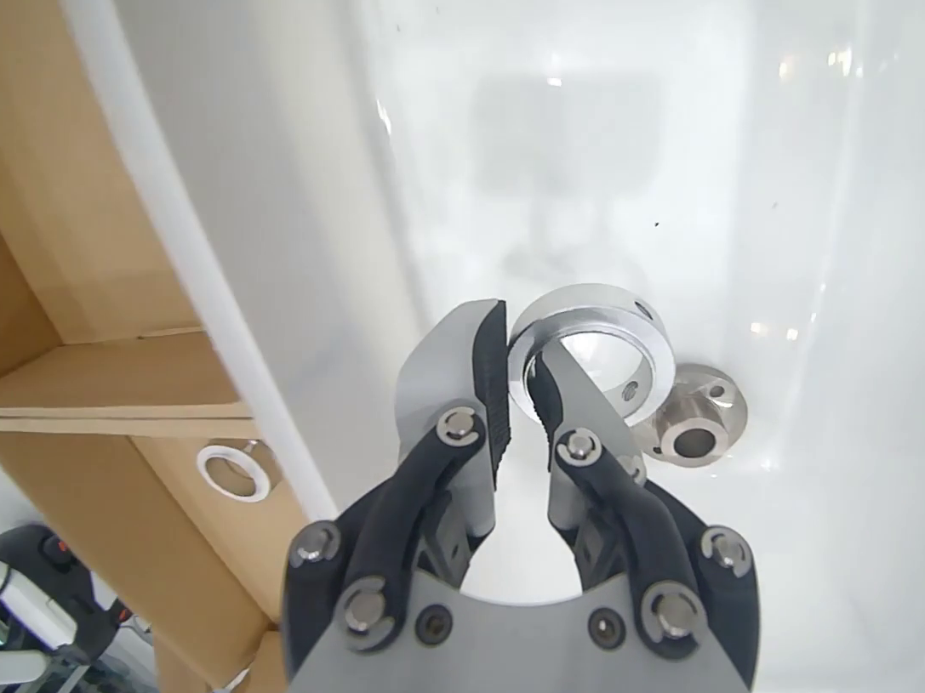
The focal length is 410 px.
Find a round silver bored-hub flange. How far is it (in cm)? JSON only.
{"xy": [701, 419], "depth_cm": 17.6}
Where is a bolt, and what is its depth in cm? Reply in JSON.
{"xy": [365, 609], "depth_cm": 5.8}
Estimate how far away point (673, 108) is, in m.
0.14
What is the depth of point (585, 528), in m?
0.08
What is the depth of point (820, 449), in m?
0.20
